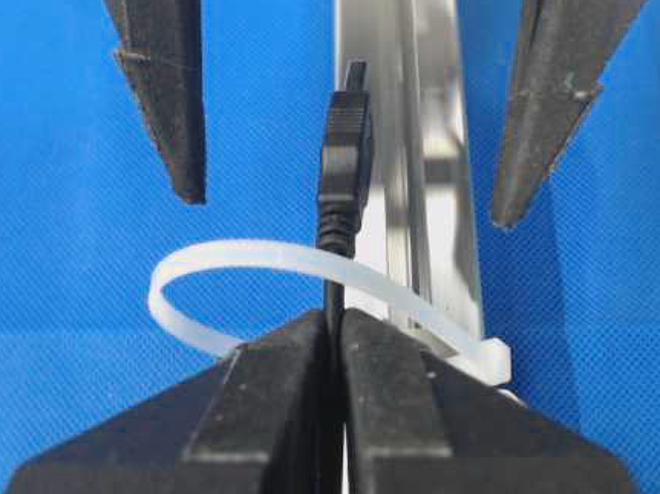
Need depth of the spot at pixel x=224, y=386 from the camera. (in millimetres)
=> 107 millimetres.
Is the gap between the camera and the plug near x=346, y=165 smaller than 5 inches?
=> Nope.
